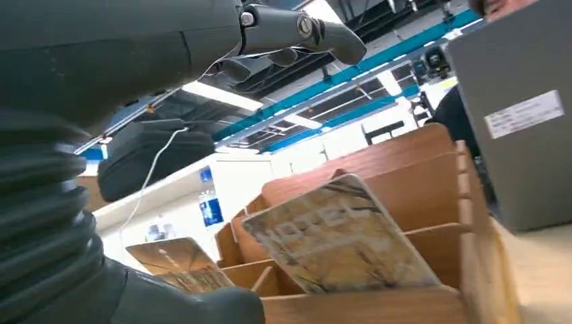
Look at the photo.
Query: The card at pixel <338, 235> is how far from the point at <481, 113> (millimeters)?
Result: The distance is about 316mm.
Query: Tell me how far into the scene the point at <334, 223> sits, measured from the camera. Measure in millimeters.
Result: 97mm, roughly.
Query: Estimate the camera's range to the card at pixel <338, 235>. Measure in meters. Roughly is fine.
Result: Looks like 0.10m.
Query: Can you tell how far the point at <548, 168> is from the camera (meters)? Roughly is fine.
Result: About 0.32m from the camera.
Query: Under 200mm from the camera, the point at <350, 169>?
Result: no
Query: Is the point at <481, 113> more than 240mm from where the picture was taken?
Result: yes
